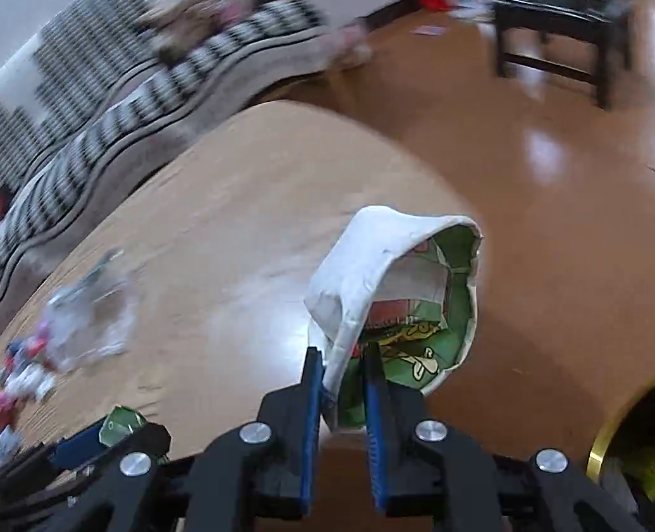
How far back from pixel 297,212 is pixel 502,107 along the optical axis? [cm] Along the optical axis, pixel 502,107 is offset behind pixel 297,212 by 65.3 cm.
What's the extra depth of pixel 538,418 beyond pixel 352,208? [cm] Taking pixel 352,208 as the reference, pixel 538,418 is farther away by 19.6 cm.
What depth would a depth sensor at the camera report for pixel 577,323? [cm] The distance from the camera to pixel 577,323 is 60.5 cm.
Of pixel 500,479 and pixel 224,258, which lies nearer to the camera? Depth-wise, of pixel 500,479 and pixel 224,258, the nearer is pixel 500,479.
